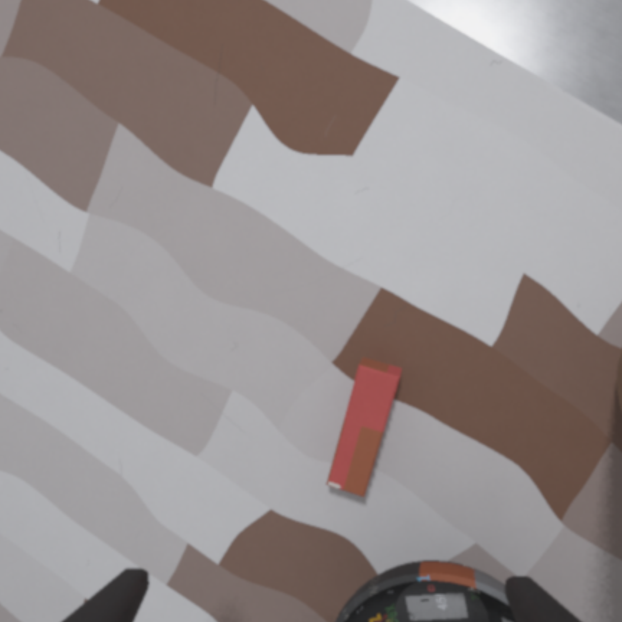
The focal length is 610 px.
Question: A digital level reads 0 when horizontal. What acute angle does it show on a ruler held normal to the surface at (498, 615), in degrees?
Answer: 48°

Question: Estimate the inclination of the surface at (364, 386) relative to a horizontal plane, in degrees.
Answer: 0°

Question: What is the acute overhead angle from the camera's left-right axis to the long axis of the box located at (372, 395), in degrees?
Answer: 76°

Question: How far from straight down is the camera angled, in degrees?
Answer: 16°

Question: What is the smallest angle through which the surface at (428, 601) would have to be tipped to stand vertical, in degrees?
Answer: 90°

